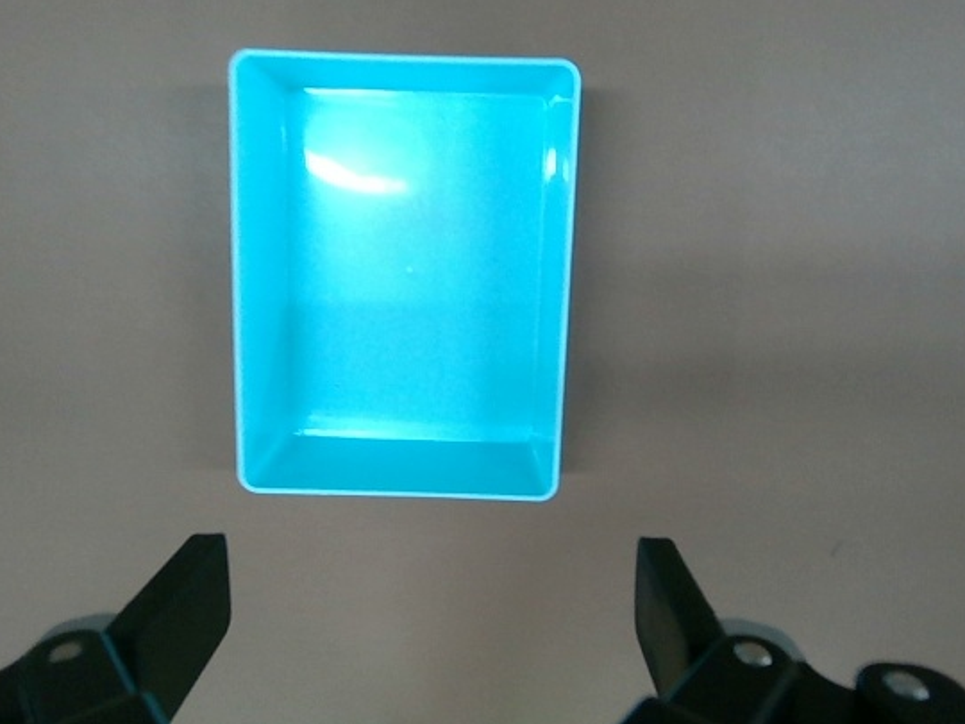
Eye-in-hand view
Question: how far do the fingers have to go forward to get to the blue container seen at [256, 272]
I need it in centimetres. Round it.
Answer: 37

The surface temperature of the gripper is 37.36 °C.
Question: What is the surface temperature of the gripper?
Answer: 37.36 °C

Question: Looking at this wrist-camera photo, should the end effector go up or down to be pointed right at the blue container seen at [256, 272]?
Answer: up

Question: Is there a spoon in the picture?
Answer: No, there is no spoon in the picture.

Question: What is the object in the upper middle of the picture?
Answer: It is an empty, rectangular blue plastic tray.

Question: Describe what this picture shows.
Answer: An empty blue rectangular container sits on a plain grayish-brown surface, with two black gripper fingers reaching in from the bottom corners.

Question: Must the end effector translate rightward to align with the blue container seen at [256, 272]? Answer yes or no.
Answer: No

